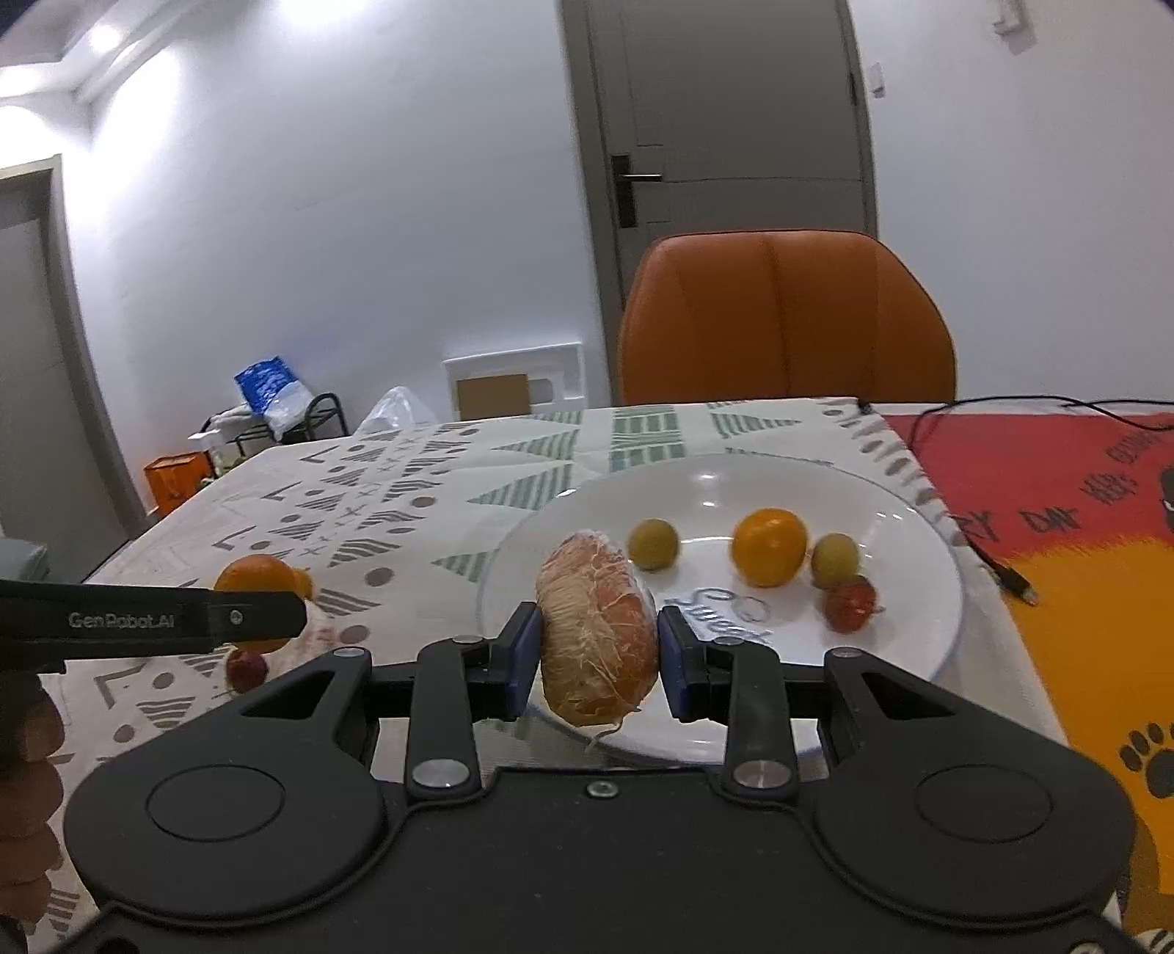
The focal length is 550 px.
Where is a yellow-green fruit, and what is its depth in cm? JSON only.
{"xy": [654, 544], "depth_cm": 27.3}
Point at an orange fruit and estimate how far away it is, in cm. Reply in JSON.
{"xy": [768, 548], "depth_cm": 24.5}
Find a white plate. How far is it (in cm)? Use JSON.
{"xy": [703, 494], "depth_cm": 30.3}
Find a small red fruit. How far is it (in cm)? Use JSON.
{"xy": [850, 604], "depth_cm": 21.0}
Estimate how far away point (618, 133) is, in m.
1.387
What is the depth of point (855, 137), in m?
1.296
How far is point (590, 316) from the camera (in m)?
1.653
